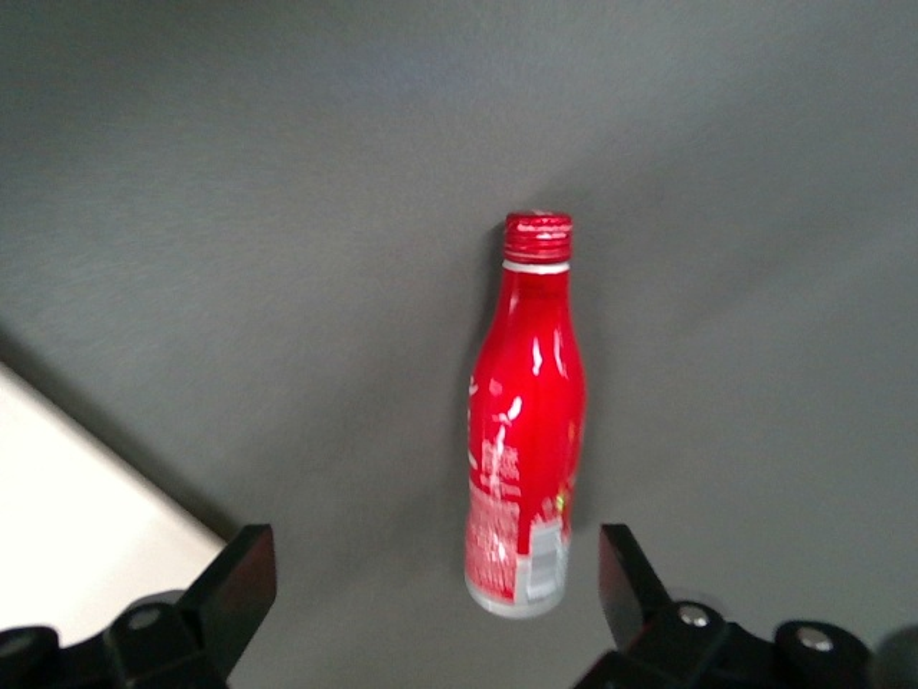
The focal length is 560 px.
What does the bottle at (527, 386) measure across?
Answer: 5.0 centimetres.
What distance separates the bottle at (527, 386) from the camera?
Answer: 22.7 centimetres.
